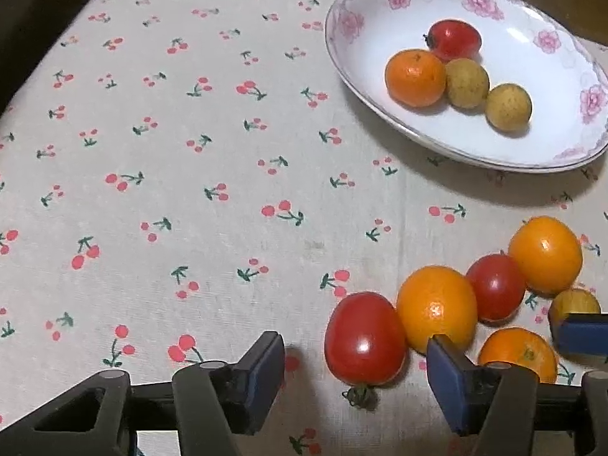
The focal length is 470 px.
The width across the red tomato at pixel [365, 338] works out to 3.1 cm.
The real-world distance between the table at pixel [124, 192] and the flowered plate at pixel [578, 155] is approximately 23.2 cm.
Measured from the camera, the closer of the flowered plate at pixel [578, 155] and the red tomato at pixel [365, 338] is the red tomato.
